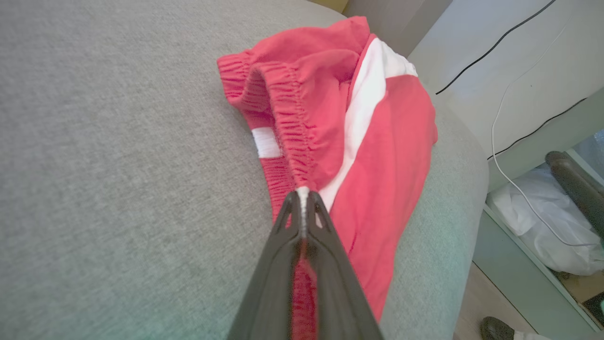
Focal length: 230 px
Question: please estimate depth for point (70, 250)
Answer: about 7.8 cm

Question: please estimate depth for point (113, 113)
Answer: about 10.9 cm

Question: please estimate depth for point (133, 172)
Answer: about 10.2 cm

Question: please estimate depth for point (333, 74)
Answer: about 15.0 cm

Question: please estimate depth for point (56, 168)
Answer: about 8.6 cm

Question: please estimate depth for point (98, 43)
Answer: about 12.6 cm

